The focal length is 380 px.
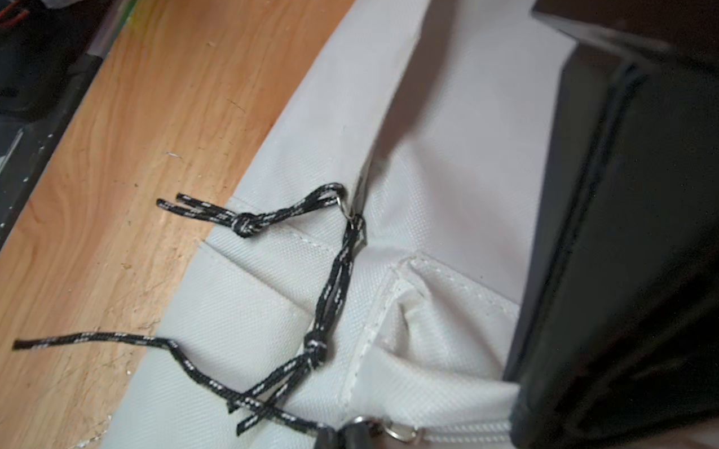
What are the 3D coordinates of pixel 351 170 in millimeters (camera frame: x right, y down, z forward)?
(-3, -19, 145)

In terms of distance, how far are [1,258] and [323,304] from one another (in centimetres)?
17.7

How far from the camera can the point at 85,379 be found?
0.551ft

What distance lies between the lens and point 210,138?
213mm

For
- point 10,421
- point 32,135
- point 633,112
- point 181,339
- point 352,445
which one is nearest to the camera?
point 633,112

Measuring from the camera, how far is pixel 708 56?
41mm

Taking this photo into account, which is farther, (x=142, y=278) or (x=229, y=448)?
(x=142, y=278)

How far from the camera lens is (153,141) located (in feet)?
0.689

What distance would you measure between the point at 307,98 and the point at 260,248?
2.55 inches

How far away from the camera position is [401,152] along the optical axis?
0.149 metres

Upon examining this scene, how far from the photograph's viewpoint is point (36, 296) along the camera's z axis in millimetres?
178

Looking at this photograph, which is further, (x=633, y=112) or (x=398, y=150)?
(x=398, y=150)

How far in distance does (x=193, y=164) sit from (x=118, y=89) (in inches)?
2.73

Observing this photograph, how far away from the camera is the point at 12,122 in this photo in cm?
21.0

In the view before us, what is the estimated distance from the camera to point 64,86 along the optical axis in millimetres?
219

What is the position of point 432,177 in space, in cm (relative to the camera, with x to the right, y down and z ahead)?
(2.7, -1.6, 14.3)

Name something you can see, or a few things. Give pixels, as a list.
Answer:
- black zip cords [331,283]

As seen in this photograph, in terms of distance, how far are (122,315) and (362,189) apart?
0.435 ft
